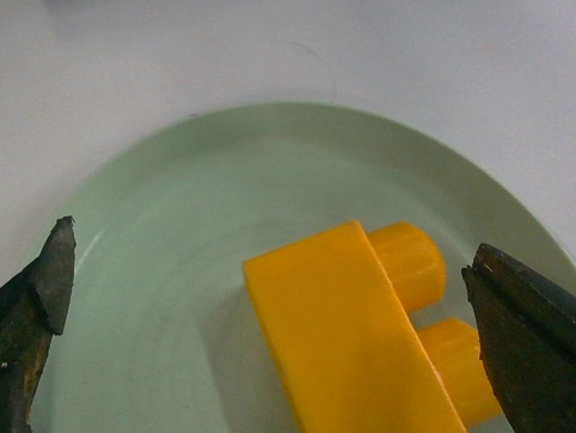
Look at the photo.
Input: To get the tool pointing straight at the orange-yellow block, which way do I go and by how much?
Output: Right: 26 millimetres; down: 37 millimetres
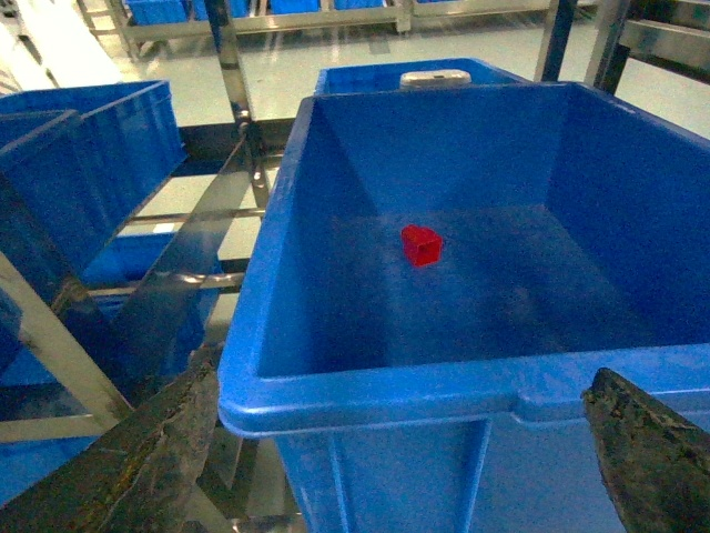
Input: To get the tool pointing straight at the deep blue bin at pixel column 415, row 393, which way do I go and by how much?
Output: Right: 9 millimetres; down: 44 millimetres
